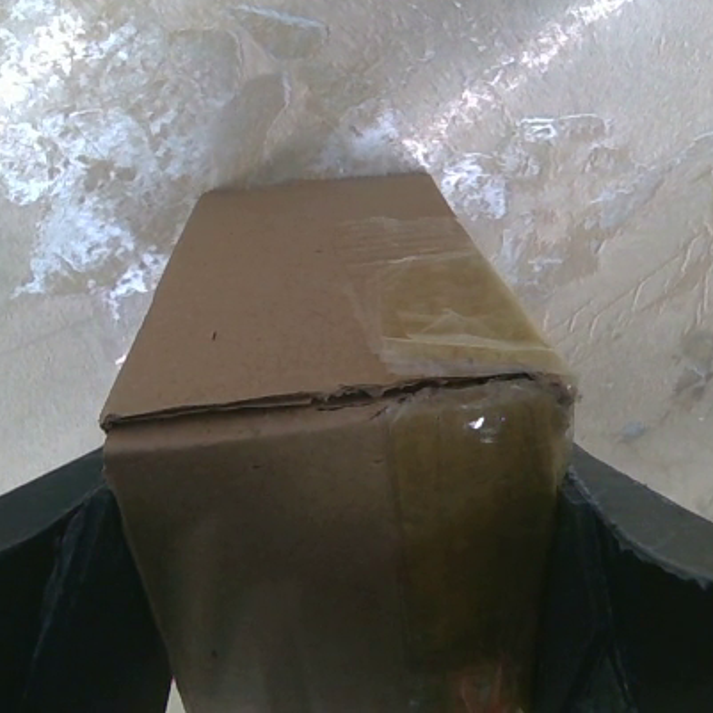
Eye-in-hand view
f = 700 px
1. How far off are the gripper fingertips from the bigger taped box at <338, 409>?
Roughly 2.4 inches.
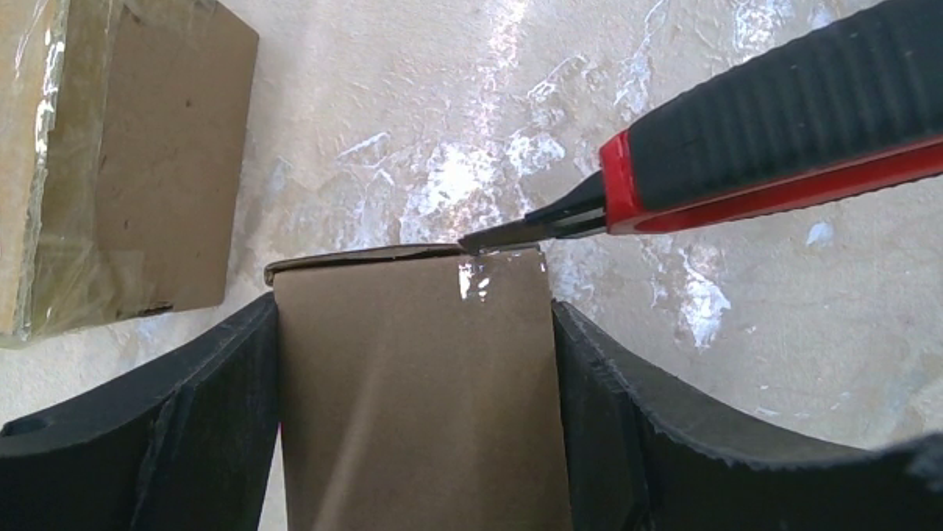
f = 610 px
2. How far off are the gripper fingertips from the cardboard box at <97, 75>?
Roughly 4.1 inches.
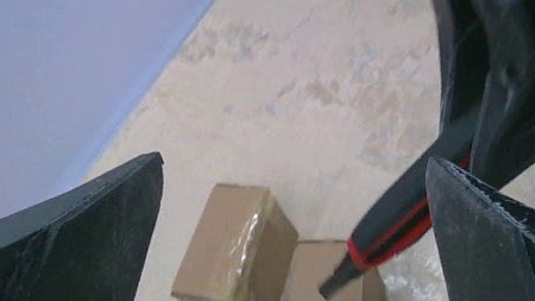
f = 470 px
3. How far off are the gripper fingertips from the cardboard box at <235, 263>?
Roughly 11.4 inches.
